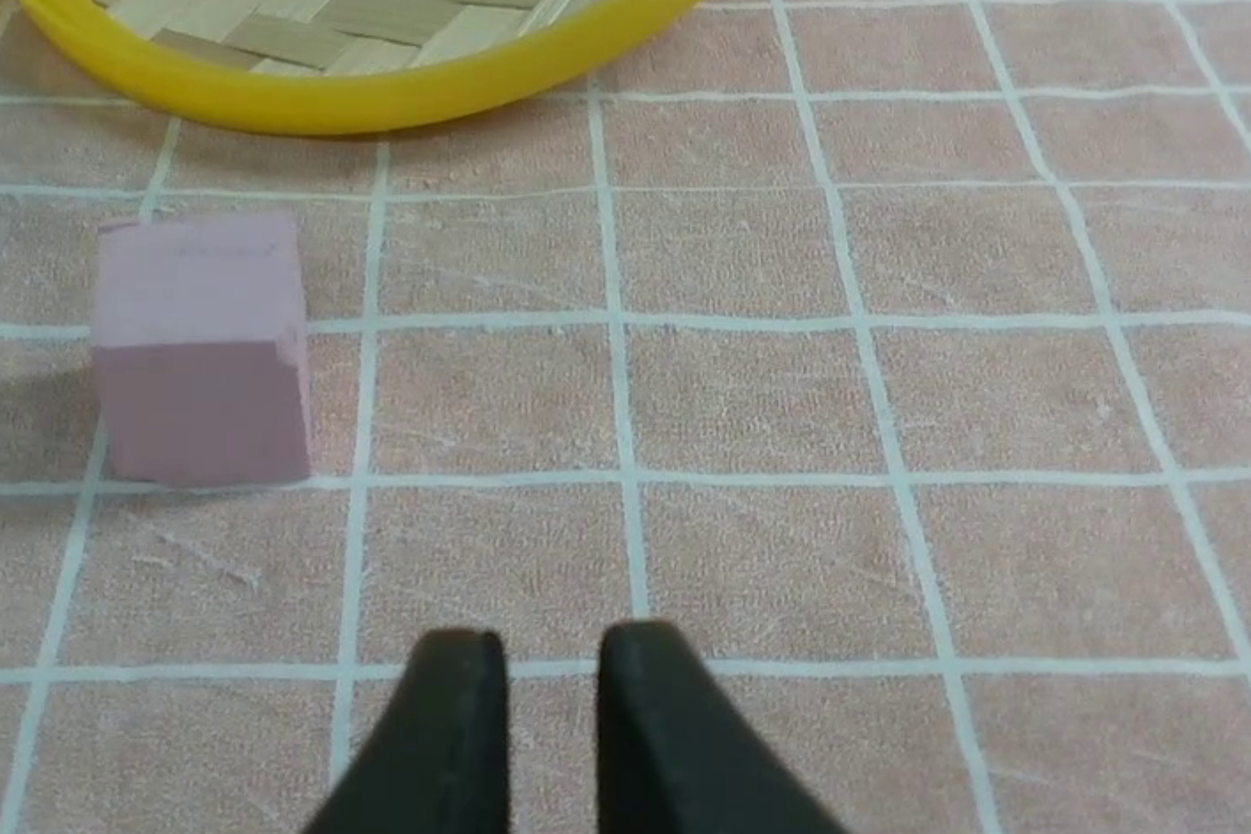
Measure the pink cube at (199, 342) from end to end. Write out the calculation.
Actual size: about 4.7 cm
Opposite edges: (193, 218), (206, 485)
Size in pixels = sqrt((206 - 193)^2 + (485 - 218)^2) = 267 px
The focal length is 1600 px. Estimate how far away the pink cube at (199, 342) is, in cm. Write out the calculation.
Depth = focal length * actual size / size in pixels = 1600 * 4.7 / 267 = 28.2 cm
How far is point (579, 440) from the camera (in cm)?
29.2
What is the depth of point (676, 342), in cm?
31.0
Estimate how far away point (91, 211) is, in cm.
34.1
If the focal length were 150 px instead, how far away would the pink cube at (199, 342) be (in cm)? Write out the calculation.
Depth = focal length * actual size / size in pixels = 150 * 4.7 / 267 = 2.6 cm
